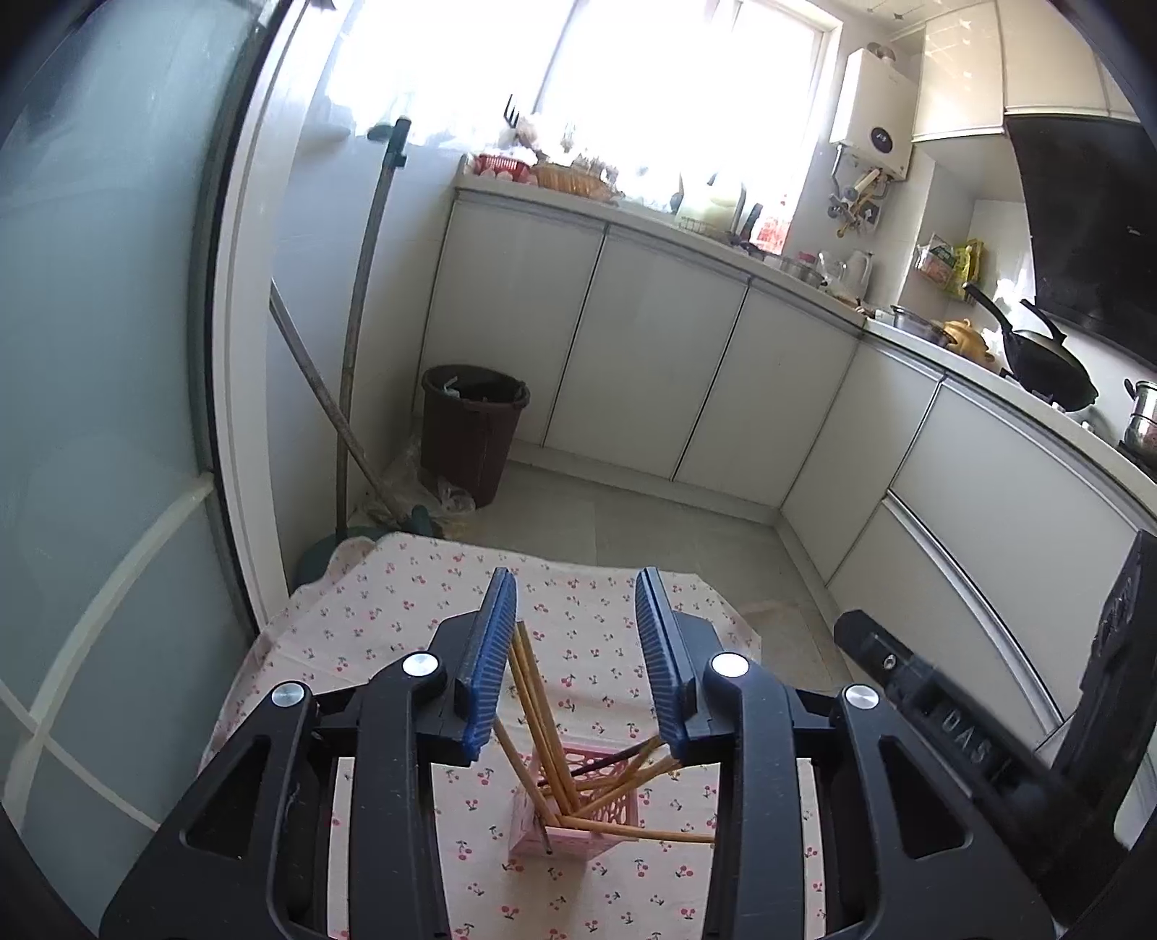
Prompt: If the robot shifts sideways to the camera's left, does it go toward or away from the cherry-print cloth at (380, 601)? Format: JSON
Response: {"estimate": "toward"}

Prompt: Assuming grippers parked at each side edge of the image and the closer one picks things up, will the right gripper pick up the cherry-print cloth at (380, 601)? Format: JSON
Response: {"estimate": "no"}

